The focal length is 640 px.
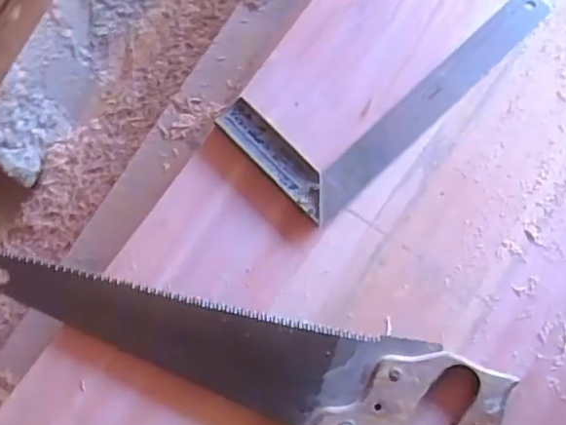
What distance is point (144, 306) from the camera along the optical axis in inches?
24.25

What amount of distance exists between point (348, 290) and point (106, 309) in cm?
23.5

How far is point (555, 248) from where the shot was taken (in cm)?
63.6

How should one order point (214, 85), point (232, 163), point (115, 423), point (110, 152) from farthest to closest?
point (110, 152) > point (214, 85) > point (232, 163) > point (115, 423)

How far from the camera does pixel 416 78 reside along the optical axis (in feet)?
2.235

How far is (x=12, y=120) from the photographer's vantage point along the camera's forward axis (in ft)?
2.425

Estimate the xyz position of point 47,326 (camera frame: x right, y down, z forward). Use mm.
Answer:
(-238, 114, 639)

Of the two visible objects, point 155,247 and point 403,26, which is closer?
point 155,247

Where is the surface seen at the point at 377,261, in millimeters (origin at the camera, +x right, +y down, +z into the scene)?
(94, 49, 633)

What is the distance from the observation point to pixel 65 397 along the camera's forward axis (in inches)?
23.67

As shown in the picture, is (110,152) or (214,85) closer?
(214,85)

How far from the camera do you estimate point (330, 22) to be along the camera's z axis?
0.696 m

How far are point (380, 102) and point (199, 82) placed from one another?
8.45 inches

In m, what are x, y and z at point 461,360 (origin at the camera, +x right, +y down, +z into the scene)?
(0.168, 0.139, 0.597)

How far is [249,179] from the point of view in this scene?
0.652 m

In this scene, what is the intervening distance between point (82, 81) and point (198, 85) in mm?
193

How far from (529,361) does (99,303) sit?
417 mm

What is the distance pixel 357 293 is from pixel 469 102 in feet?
0.772

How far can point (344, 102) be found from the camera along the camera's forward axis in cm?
67.2

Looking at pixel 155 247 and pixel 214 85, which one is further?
pixel 214 85

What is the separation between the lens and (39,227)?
794 mm

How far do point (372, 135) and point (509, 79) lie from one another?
0.163 meters

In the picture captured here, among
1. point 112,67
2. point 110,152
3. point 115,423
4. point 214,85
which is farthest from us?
point 112,67
